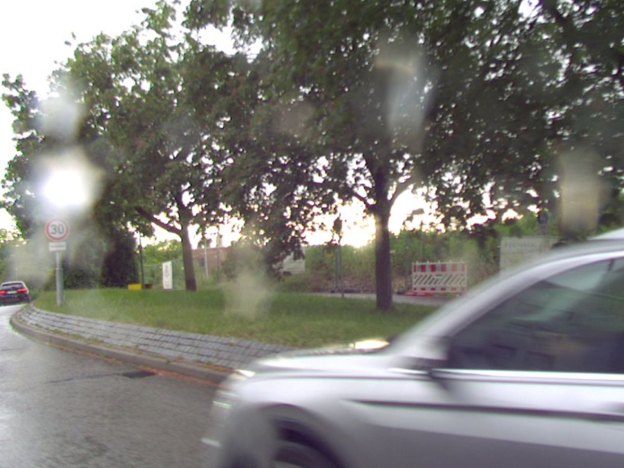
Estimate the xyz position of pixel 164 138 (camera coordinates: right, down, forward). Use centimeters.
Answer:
(-347, -217, 1628)

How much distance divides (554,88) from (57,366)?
798cm

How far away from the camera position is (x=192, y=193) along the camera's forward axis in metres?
15.0

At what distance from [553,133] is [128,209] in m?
18.0

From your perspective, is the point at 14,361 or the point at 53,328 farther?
the point at 53,328

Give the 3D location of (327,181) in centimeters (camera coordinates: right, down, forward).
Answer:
(35, -114, 1536)

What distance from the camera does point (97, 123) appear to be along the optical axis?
2034 centimetres

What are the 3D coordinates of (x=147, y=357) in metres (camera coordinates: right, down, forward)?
(-2.39, 1.73, 10.00)

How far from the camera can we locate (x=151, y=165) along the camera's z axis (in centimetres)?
1601

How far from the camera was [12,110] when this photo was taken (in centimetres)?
2078

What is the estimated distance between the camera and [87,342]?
12059mm

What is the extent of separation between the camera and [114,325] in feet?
41.1

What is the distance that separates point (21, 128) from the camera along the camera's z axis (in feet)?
66.9

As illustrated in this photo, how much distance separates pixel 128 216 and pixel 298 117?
963cm

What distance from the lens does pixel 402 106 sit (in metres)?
9.81

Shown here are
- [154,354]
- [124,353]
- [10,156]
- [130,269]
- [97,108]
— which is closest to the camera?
[154,354]

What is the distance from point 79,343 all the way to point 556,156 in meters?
8.71

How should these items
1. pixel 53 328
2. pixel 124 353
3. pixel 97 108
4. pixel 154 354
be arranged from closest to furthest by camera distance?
pixel 154 354, pixel 124 353, pixel 53 328, pixel 97 108

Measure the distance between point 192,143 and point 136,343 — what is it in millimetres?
8217

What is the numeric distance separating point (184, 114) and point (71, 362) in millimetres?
7370

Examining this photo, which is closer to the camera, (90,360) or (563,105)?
(563,105)

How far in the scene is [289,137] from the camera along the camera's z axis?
523 inches

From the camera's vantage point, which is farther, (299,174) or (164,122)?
(164,122)
